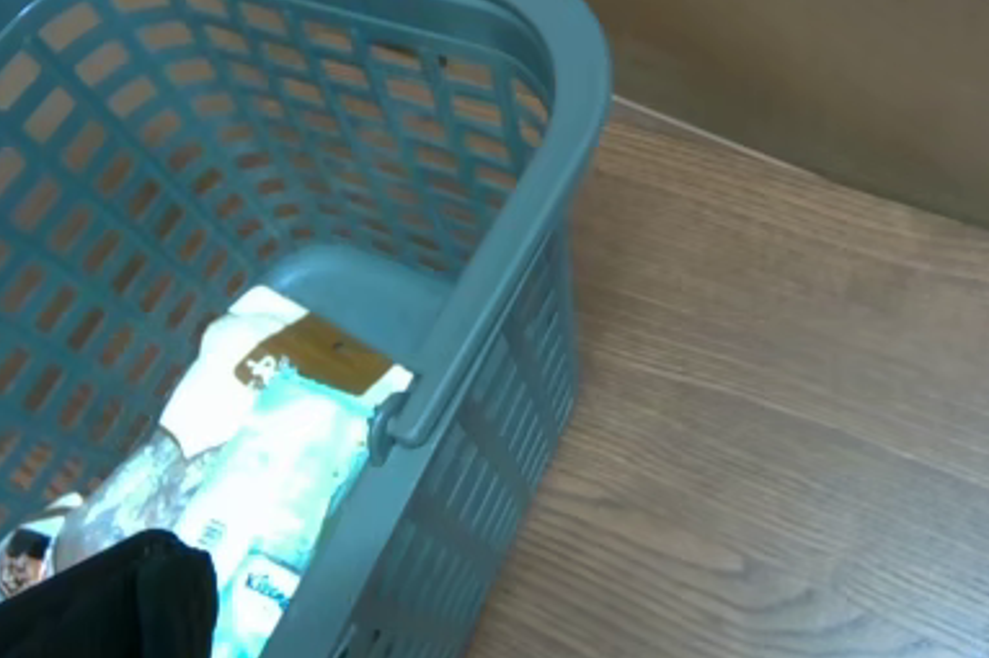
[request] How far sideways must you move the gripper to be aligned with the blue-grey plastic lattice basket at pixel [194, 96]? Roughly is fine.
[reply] 8 inches left.
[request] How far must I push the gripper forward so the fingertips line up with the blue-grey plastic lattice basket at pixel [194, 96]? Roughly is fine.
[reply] Roughly 14 inches.
